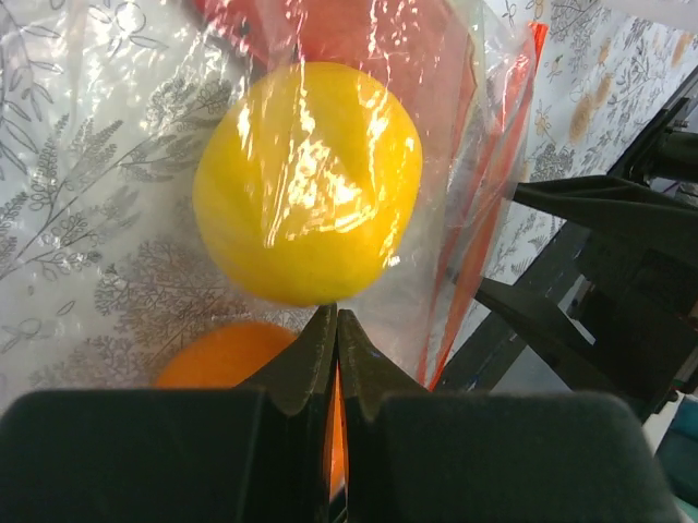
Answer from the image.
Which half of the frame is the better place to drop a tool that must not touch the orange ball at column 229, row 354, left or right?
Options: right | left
right
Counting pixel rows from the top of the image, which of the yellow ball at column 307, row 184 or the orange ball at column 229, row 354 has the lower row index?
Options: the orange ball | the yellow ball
the yellow ball
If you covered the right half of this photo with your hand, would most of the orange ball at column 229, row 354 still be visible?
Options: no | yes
yes
